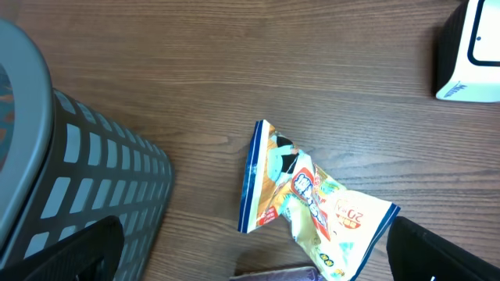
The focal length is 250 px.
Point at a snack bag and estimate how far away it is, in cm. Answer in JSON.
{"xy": [341, 218], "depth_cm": 31.6}
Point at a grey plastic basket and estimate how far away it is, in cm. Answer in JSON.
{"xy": [86, 172], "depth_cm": 18.4}
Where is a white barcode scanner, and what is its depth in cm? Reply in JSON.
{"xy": [467, 82], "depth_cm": 30.5}
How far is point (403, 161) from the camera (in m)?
0.355
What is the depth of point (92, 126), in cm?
19.5
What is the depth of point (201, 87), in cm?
42.2
